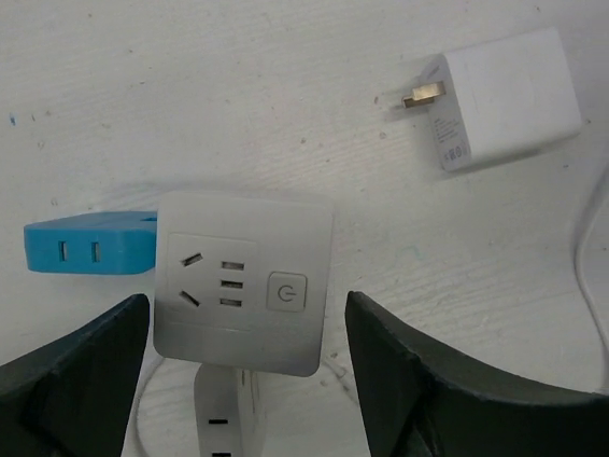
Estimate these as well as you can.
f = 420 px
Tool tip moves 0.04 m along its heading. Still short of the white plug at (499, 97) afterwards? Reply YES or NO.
YES.
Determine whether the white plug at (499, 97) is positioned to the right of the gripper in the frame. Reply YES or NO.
YES.
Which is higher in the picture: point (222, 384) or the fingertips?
The fingertips.
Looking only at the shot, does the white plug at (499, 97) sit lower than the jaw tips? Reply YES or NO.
NO.
